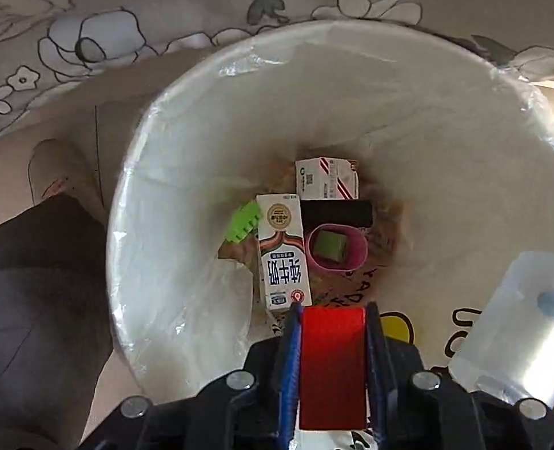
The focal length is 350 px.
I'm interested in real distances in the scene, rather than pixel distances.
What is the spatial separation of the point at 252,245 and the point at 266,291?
0.05 meters

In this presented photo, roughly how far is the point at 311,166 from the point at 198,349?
0.24 meters

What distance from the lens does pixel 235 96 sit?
0.14 m

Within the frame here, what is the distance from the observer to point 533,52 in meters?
0.10

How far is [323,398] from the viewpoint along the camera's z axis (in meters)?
0.10

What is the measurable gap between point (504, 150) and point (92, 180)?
0.42m

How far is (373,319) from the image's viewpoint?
10.4cm

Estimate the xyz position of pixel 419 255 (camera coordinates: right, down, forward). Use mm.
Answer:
(139, 30, 324)

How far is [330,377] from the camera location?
0.321 ft

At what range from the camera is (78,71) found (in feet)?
0.39

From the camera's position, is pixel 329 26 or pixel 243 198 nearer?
pixel 329 26

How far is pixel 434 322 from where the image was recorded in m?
0.26

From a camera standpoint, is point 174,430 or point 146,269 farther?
point 146,269

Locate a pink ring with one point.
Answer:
(335, 247)

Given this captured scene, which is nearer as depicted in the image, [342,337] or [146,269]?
[342,337]

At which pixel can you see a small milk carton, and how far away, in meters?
[282, 260], 0.359 meters

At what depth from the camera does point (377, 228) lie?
1.247 feet

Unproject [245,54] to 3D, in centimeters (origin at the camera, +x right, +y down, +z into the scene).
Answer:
(-1.4, -6.6, 12.5)

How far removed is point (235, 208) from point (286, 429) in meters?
0.28

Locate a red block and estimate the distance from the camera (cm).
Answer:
[333,363], 10.0 cm

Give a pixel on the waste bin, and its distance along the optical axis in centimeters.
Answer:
(173, 249), 17.8 centimeters
